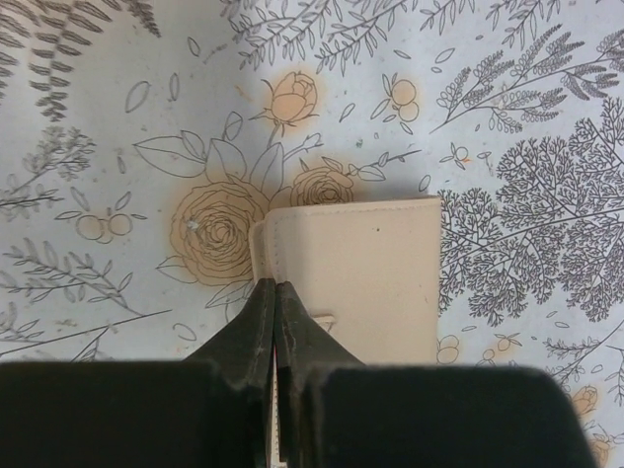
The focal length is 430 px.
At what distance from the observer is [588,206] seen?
0.208 meters

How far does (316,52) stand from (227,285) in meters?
0.094

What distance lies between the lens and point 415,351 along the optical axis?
18.0 centimetres

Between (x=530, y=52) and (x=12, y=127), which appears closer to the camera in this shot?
(x=12, y=127)

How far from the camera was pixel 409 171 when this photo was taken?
7.01 inches

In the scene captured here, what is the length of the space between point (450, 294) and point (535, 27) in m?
0.116

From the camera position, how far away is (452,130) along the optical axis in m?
0.179

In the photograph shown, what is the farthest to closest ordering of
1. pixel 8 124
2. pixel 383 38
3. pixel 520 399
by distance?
pixel 383 38, pixel 8 124, pixel 520 399

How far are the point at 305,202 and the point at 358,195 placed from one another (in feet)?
0.073

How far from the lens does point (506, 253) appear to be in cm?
20.1

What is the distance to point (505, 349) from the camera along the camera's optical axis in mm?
213

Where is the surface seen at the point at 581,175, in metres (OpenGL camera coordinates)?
(0.121, 0.027, -0.202)

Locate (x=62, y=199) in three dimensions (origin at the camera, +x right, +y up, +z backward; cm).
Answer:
(-8.8, 1.2, -14.3)

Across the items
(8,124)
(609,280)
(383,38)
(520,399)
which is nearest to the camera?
(520,399)

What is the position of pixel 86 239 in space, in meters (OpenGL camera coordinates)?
(-0.082, -0.002, -0.148)

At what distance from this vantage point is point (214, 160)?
0.509 ft

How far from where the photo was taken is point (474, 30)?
0.172 metres

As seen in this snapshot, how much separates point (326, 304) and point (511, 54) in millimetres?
126

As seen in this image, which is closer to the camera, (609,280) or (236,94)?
(236,94)

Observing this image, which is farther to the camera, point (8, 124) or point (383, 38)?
point (383, 38)

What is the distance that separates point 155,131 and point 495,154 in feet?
0.455

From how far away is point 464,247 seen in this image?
7.63 inches

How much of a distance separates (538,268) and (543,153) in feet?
0.174
